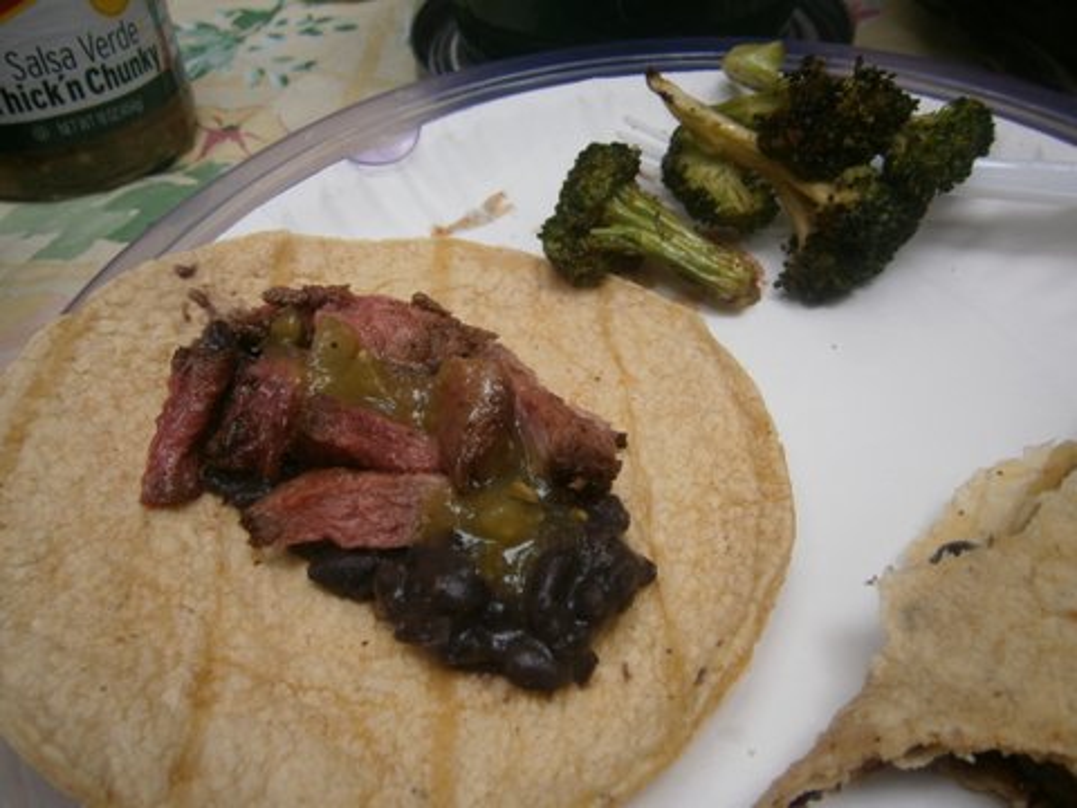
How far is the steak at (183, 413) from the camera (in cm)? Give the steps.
Edges: (216, 318), (164, 508)
Actual size ≈ 3.6 cm
Size in the image = √((216 - 164)² + (508 - 318)²) = 197 px
Focal length ≈ 810 px
Distance from the camera = focal length · actual size / size in the image = 810 · 3.6 / 197 = 14.8 cm
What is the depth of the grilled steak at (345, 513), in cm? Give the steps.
Edges: (249, 507), (440, 511)
Actual size ≈ 3.0 cm
Size in the image = √((440 - 249)² + (511 - 507)²) = 191 px
Distance from the camera = focal length · actual size / size in the image = 810 · 3.0 / 191 = 12.7 cm
